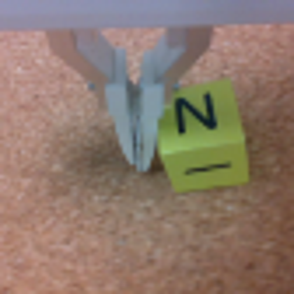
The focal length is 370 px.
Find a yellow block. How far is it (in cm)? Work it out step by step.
Pixel: (201, 138)
Opposite edges: (192, 89), (208, 186)
Apparent span = sqrt((208 - 192)^2 + (186 - 89)^2) = 98 px
Real span ≈ 4.6 cm
Distance = focal length * real span / apparent span = 370 * 4.6 / 98 = 17.4 cm
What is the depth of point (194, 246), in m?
0.16
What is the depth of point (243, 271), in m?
0.15
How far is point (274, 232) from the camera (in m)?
0.15
